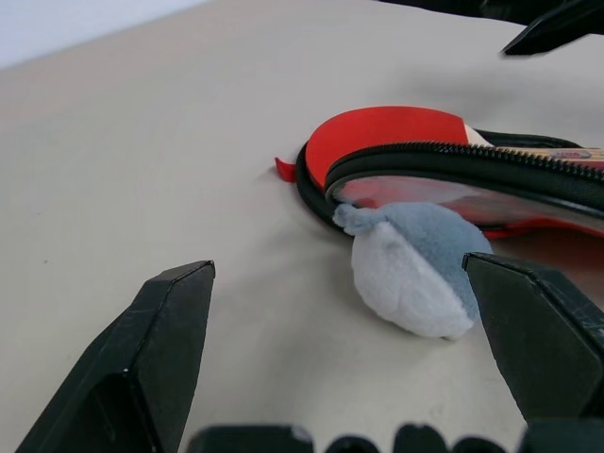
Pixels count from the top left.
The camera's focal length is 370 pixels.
Prompt: Distance of point (450, 256) relative to point (511, 388)? Use cm.
Response: 6.6 cm

Prompt: I'm trying to figure out if point (99, 343) or point (358, 288) is closer to the camera. Which?
Response: point (99, 343)

Prompt: Of point (511, 388) and point (404, 370), which sits deeper in the scene?
Response: point (404, 370)

